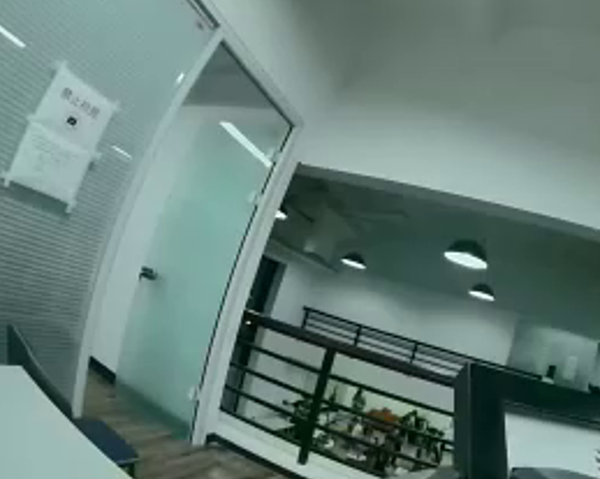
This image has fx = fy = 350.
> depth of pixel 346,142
2.96 m
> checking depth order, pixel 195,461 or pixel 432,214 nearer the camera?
pixel 195,461
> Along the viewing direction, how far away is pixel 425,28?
2.88 m
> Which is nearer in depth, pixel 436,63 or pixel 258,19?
pixel 258,19
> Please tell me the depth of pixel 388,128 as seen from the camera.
2.82 m
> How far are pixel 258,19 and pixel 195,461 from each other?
3.01 m
